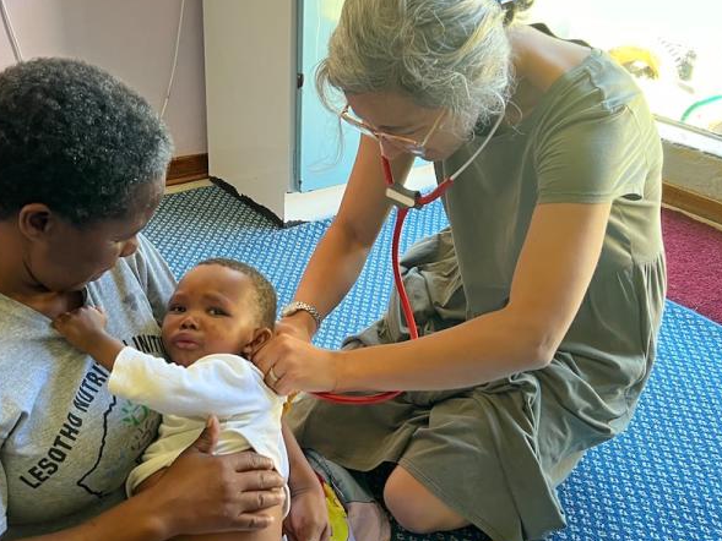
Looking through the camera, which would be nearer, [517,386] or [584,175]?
[584,175]

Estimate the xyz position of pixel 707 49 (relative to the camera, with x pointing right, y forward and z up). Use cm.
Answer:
(120, 330, 77)

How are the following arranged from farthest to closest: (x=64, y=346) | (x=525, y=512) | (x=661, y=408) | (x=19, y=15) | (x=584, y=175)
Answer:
(x=19, y=15) → (x=661, y=408) → (x=525, y=512) → (x=584, y=175) → (x=64, y=346)

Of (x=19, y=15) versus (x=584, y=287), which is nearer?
(x=584, y=287)

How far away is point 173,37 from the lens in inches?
115

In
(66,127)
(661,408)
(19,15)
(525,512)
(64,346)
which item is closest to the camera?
(66,127)

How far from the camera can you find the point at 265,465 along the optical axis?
116 centimetres

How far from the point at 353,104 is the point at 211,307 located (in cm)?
35

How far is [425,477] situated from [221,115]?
1729 millimetres

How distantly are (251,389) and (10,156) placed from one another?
0.45 m

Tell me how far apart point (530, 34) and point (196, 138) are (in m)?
1.83

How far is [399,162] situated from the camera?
61.3 inches

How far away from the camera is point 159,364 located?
103cm

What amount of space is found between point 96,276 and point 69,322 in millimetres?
68

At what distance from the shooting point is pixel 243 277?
128 centimetres

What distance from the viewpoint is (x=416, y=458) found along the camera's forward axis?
1620 millimetres

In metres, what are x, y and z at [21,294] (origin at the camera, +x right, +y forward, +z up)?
(-0.37, 0.97, -0.03)

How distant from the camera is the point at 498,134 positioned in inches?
59.3

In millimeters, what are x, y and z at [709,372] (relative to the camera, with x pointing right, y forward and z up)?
(834, 2247, -248)

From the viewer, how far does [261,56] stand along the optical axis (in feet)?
8.87

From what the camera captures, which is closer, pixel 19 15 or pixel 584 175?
pixel 584 175

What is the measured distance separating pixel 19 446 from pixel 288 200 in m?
1.87

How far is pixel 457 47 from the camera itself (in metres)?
1.21
